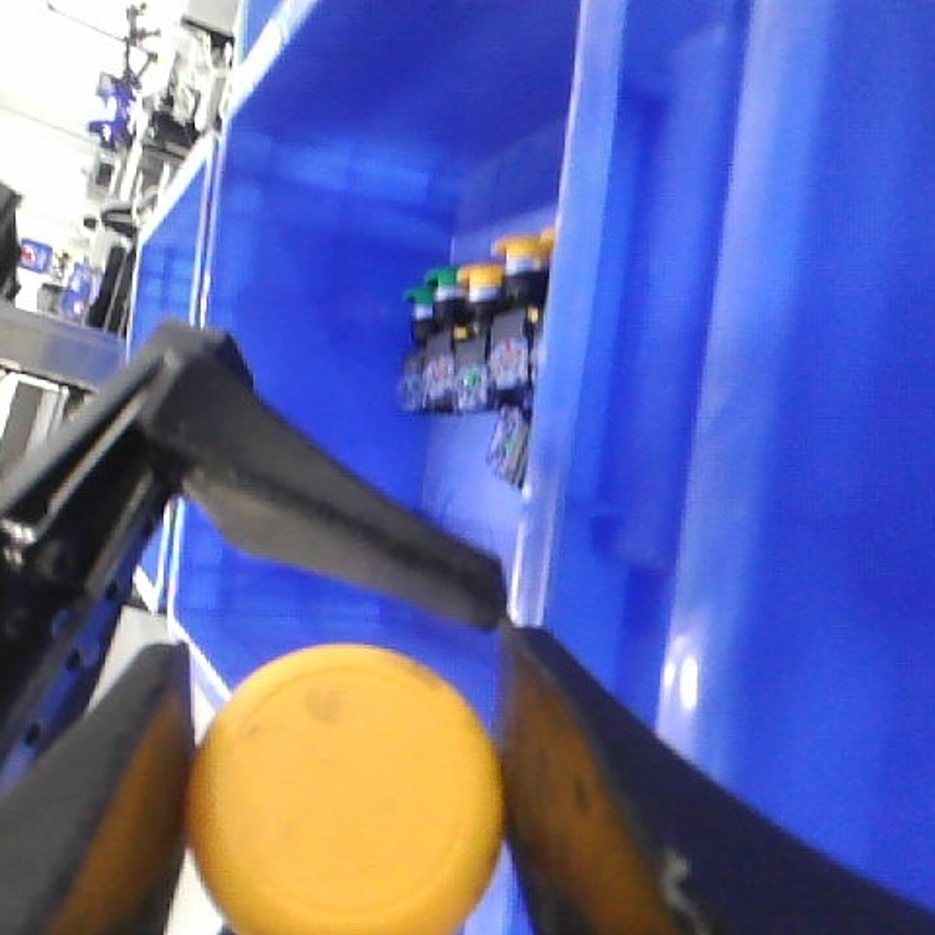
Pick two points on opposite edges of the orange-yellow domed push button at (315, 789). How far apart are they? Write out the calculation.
Real span ≈ 3.3 cm
Edges: (191, 789), (501, 789)
Apparent span = 501 − 191 = 310 px
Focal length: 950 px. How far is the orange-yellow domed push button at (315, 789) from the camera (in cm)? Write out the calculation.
Distance = focal length × real span / apparent span = 950 × 3.3 / 310 = 10.1 cm
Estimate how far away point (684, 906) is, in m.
0.063
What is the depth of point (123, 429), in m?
0.182
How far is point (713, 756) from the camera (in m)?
0.126
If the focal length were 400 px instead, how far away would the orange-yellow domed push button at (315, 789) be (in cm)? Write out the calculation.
Distance = focal length × real span / apparent span = 400 × 3.3 / 310 = 4.3 cm
